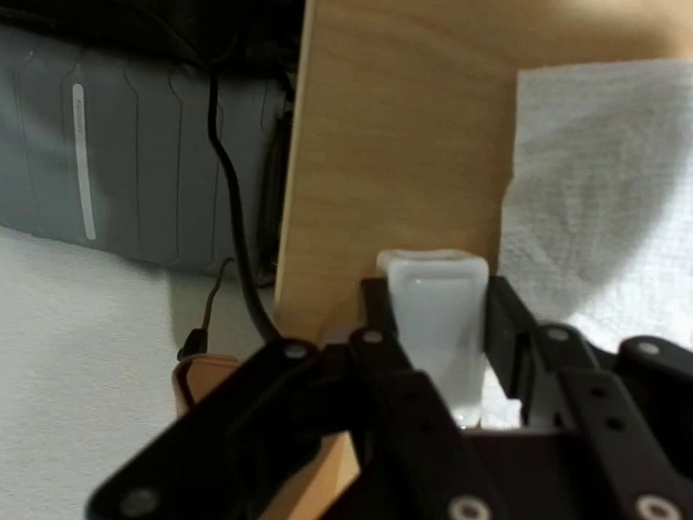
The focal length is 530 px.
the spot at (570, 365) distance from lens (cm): 11.3
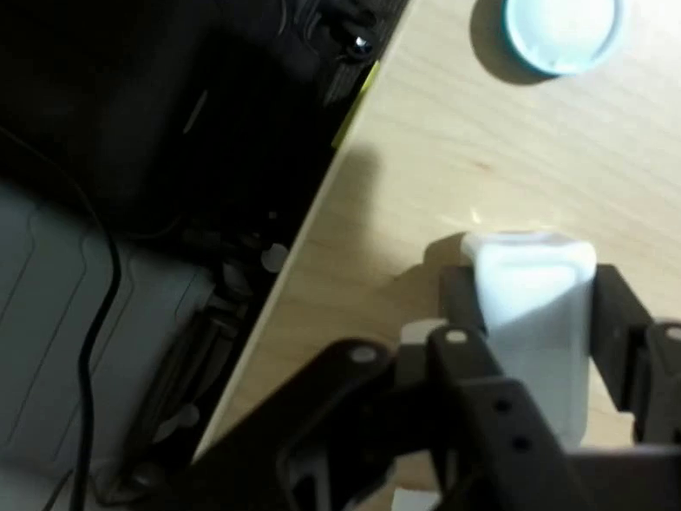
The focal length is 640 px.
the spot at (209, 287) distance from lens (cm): 82.5
